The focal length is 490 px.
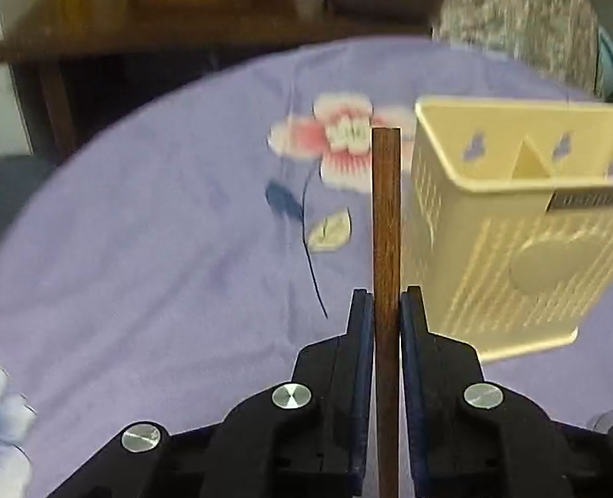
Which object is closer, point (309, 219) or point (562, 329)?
point (562, 329)

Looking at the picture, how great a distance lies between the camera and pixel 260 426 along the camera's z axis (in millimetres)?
74

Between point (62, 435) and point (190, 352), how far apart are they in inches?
4.02

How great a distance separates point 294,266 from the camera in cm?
35.6

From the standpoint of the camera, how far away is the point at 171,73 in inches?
43.86

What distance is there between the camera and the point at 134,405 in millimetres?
273

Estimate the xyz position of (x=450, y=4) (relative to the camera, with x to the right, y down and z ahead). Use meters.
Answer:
(0.261, -0.455, 0.799)

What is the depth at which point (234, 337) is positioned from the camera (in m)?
0.312

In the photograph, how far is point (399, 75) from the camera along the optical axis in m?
0.559

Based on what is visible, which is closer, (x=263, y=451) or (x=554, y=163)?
(x=263, y=451)

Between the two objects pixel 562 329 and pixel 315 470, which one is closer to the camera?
pixel 315 470

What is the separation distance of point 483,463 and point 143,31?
79.8cm

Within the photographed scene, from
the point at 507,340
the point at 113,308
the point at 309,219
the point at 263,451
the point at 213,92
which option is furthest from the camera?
the point at 213,92

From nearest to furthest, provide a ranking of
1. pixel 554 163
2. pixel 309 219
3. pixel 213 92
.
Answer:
pixel 554 163 < pixel 309 219 < pixel 213 92

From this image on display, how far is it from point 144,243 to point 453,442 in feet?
1.087

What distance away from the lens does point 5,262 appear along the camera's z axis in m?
0.342

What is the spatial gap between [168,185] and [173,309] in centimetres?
13.3

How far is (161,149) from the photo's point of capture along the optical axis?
0.450 m

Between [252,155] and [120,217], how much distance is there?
0.449 feet

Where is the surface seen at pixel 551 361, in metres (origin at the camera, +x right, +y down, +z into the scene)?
(0.163, 0.082, 0.298)

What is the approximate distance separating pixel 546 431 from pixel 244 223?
334mm

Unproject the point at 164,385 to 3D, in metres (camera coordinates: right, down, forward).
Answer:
(-0.089, 0.085, 0.285)

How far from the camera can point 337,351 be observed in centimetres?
9.5
